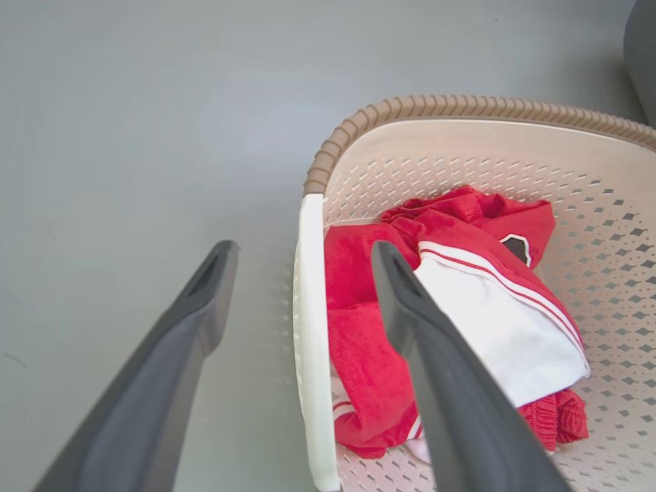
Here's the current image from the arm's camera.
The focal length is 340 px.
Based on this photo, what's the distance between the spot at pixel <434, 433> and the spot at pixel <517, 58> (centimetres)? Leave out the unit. 51
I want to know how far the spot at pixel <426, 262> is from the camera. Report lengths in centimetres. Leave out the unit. 23
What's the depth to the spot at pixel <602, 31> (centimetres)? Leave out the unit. 49
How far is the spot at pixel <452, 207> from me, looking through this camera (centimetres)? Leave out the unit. 25
